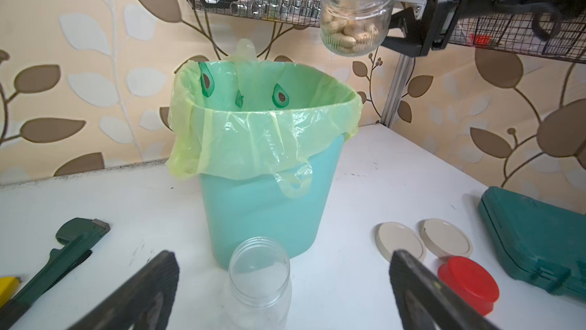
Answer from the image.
left or right of the gripper, the mint-green bin at (249,209)?
left
left or right of the gripper, the jar at (357,0)?
right
how far till the fingertips are even with the mint-green bin at (249,209)
(in inches) Roughly is fine. Digits only.
5
